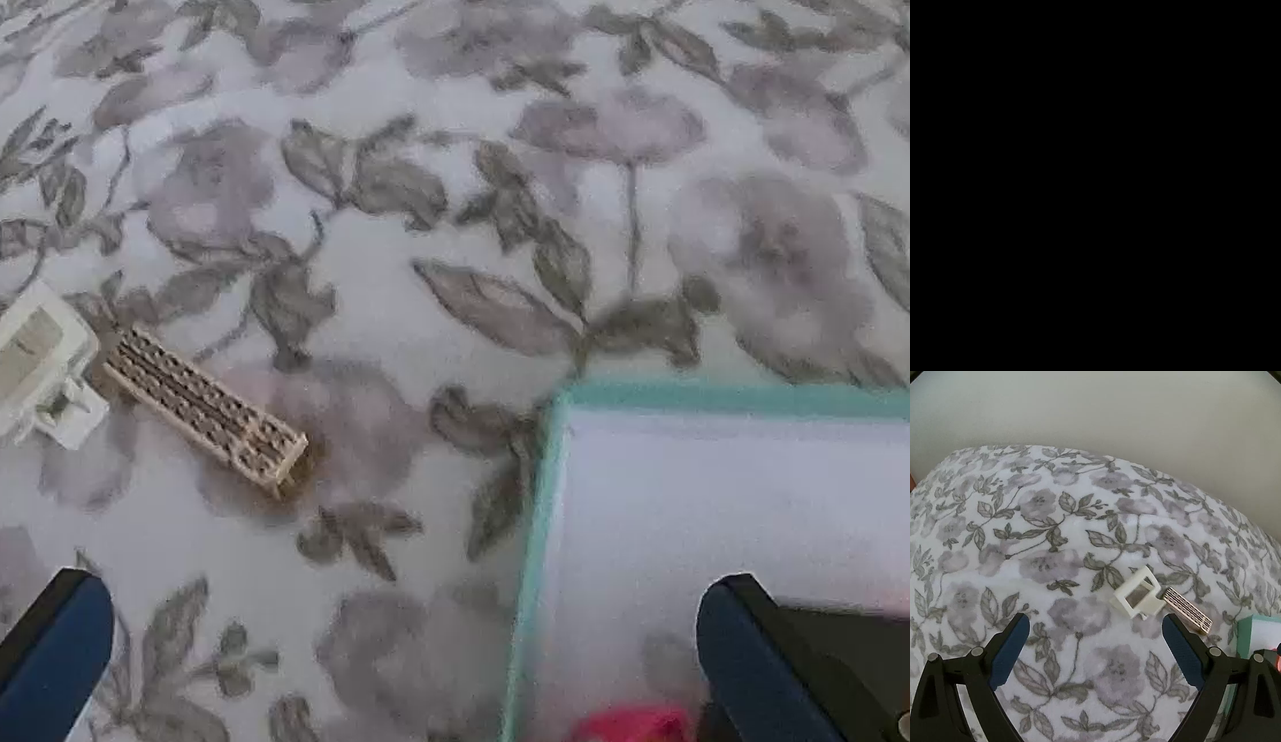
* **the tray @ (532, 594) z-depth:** 160 millimetres
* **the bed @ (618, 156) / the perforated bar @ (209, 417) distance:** 165 millimetres
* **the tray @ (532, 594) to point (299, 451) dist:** 79 millimetres
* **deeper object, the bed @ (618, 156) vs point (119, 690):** The bed @ (618, 156)
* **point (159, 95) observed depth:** 296 millimetres
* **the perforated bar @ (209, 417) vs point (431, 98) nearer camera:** The perforated bar @ (209, 417)
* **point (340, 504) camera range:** 204 millimetres
